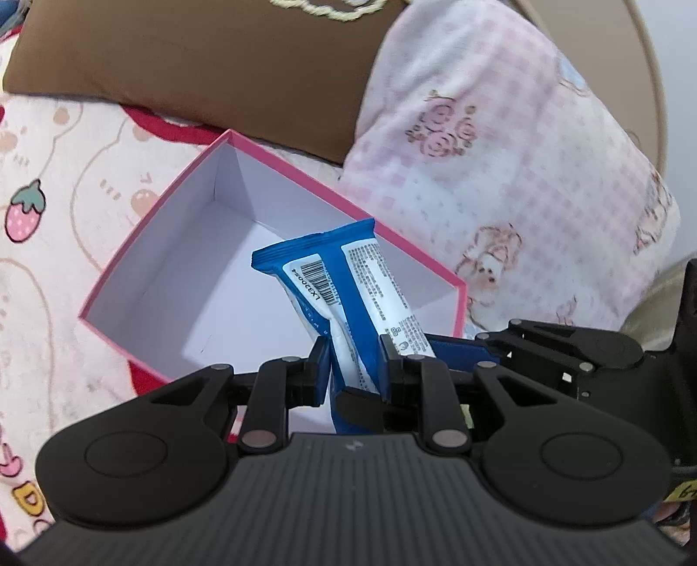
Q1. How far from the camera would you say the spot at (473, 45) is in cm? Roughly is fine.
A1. 25

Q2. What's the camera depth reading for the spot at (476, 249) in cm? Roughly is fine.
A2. 37

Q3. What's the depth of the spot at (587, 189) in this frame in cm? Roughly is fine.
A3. 34

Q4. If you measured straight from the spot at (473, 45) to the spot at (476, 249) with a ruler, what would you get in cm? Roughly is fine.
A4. 24

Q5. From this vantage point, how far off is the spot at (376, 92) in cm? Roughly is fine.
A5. 31

